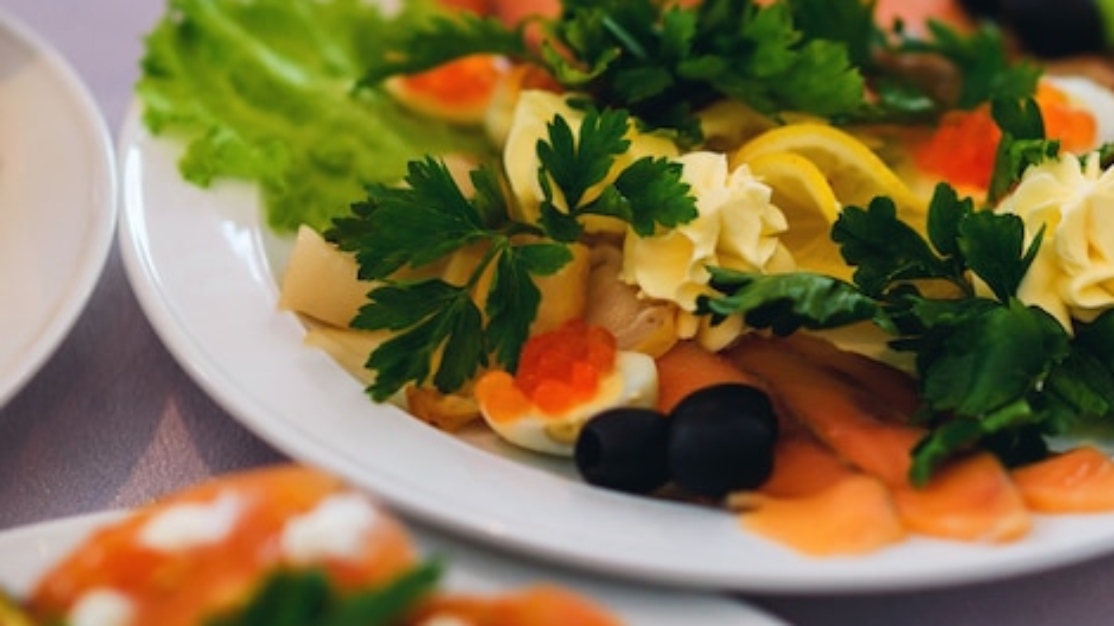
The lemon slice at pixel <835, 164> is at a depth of 22 inches.
